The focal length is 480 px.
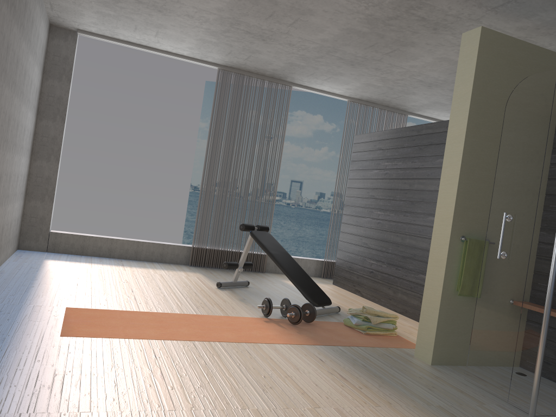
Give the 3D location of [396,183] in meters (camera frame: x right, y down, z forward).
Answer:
(1.41, -0.30, 5.76)

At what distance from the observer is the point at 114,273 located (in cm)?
525

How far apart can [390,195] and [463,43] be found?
243 cm

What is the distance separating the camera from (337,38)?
4.90 metres

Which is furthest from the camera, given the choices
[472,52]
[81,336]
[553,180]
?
[472,52]

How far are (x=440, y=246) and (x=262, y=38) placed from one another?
3.01 metres

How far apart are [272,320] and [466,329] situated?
5.16ft

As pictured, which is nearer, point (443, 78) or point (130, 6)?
point (130, 6)

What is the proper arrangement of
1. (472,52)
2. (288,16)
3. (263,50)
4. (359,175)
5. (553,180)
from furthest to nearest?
1. (359,175)
2. (263,50)
3. (288,16)
4. (472,52)
5. (553,180)

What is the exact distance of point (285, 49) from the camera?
5.47 metres

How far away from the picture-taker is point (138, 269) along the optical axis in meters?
5.73

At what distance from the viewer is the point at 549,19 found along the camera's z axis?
380cm

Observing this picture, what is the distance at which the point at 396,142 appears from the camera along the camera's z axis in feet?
19.2

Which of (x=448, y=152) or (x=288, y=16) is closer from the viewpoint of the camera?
(x=448, y=152)

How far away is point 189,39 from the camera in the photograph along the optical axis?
562 cm

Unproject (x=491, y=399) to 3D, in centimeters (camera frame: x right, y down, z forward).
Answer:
(132, 118, 299)

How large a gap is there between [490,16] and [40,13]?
4358 mm

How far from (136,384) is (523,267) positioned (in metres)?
2.33

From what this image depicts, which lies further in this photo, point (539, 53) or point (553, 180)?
point (539, 53)

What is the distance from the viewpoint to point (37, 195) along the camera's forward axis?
592 cm

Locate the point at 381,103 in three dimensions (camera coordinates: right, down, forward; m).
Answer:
(1.59, -1.60, 7.37)

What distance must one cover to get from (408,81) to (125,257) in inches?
168

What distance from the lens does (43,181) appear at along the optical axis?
5.93 metres
